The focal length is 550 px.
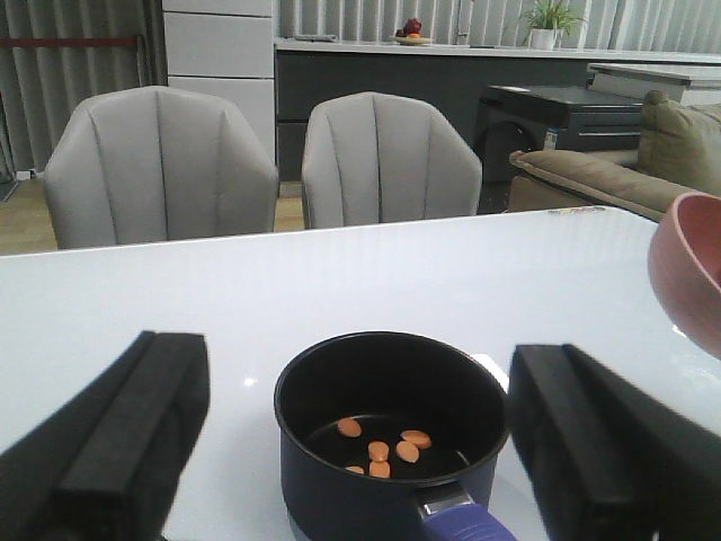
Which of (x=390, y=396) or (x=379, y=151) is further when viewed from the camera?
(x=379, y=151)

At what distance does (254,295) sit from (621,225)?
2.344 ft

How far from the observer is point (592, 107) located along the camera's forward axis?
1969mm

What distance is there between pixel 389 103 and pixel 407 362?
42.33 inches

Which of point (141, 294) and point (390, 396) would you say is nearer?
point (390, 396)

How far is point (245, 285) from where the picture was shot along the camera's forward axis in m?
0.74

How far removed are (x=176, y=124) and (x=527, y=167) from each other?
1151mm

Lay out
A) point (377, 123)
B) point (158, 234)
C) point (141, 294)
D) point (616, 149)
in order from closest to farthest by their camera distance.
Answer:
point (141, 294)
point (158, 234)
point (377, 123)
point (616, 149)

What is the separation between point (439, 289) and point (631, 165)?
153.1 cm

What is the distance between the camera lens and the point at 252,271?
30.82 inches

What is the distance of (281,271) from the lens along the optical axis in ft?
2.57

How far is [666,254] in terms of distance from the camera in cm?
35.0

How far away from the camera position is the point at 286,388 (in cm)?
41.5

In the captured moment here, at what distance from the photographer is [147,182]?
125.8 centimetres

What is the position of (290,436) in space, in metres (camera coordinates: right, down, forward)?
(-0.046, 0.123, 0.357)

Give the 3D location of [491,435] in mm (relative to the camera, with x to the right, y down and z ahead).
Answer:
(95, 138, 403)

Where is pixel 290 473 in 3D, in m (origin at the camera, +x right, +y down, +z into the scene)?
(-0.049, 0.156, 0.379)

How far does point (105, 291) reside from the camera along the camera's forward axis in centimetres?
70.5

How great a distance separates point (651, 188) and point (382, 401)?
4.217ft

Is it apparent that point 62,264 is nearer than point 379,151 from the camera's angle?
Yes

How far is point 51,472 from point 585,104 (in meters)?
2.14

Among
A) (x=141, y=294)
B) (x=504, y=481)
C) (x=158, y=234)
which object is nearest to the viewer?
(x=504, y=481)

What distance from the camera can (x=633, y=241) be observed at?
0.96 meters
